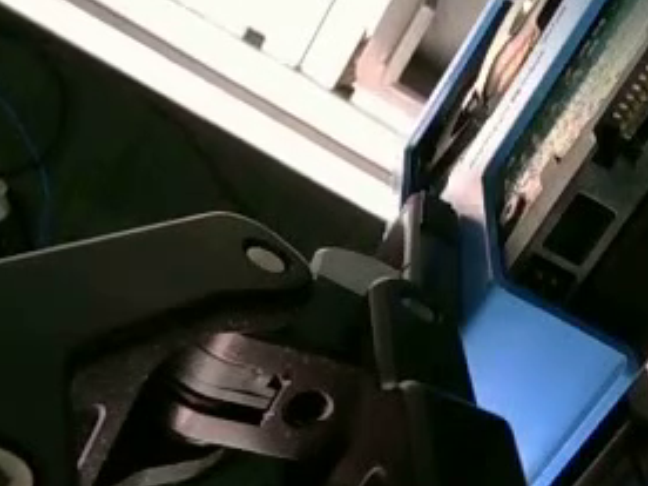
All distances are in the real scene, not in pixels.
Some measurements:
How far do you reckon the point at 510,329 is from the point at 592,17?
5.7 cm
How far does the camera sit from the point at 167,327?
9.6 cm
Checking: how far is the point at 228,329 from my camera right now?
10.4 cm
